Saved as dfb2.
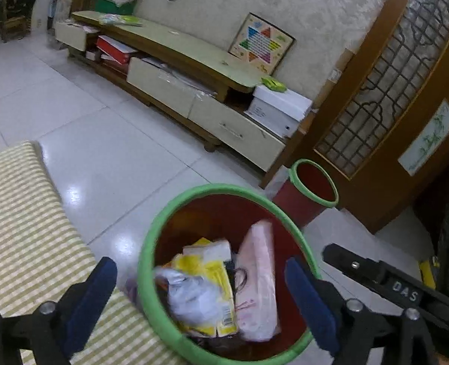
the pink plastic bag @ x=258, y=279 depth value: 28.4cm
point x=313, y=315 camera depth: 7.7cm
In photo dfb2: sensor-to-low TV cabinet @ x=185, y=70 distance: 103.5cm
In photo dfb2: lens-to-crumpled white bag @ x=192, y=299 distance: 23.8cm
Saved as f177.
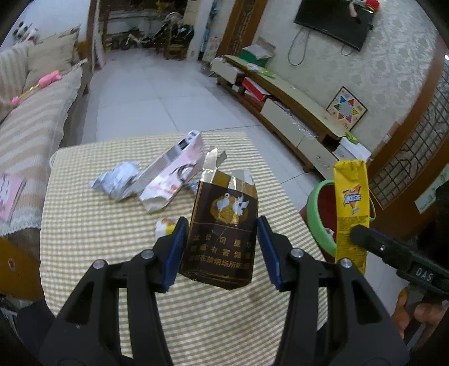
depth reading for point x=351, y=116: 111.2cm
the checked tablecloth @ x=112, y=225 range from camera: 23.2cm
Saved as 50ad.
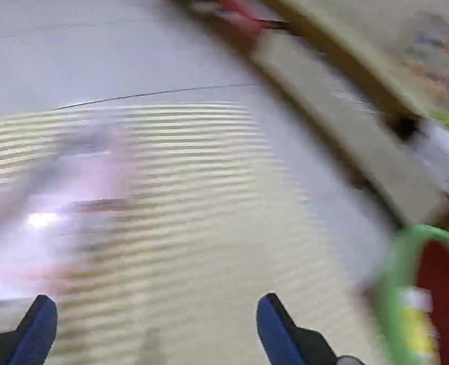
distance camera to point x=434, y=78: 119.5cm
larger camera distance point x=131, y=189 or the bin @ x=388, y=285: The bin @ x=388, y=285
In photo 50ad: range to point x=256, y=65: 145.9cm
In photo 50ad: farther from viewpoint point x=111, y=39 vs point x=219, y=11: Point x=219, y=11
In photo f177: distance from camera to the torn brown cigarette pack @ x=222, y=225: 9.8cm
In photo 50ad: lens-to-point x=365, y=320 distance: 28.1cm
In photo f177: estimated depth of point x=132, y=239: 23.2cm
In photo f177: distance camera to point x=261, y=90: 139.1cm
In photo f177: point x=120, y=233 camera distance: 23.0cm
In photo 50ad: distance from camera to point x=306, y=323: 25.4cm
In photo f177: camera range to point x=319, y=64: 118.1cm
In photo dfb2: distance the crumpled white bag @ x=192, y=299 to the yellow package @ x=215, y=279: 5.5cm
